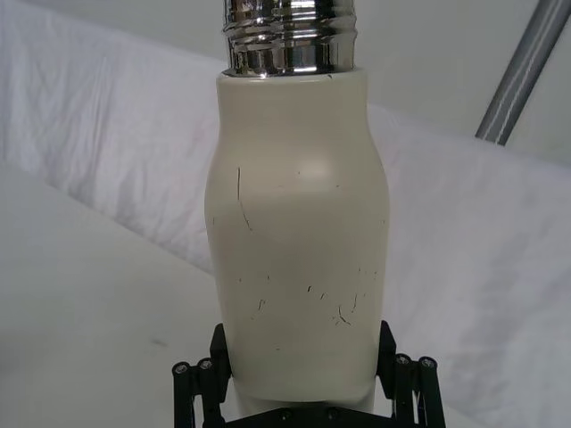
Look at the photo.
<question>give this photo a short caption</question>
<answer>scuffed cream bottle at a gripper</answer>
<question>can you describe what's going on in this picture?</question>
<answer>a cream-coloured bottle with a shiny metal top sits between the black jaws of a gripper. behind it there's a pale surface and some wrinkled white fabric, with a grey bar at the upper right.</answer>
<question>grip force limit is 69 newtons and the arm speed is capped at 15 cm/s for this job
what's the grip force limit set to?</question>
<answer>the grip force limit is 69 newtons.</answer>
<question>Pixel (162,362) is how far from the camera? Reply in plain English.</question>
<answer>360 mm.</answer>
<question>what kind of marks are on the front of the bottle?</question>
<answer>thin dark scratches</answer>
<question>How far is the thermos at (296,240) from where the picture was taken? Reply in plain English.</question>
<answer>I'd say 112 mm.</answer>
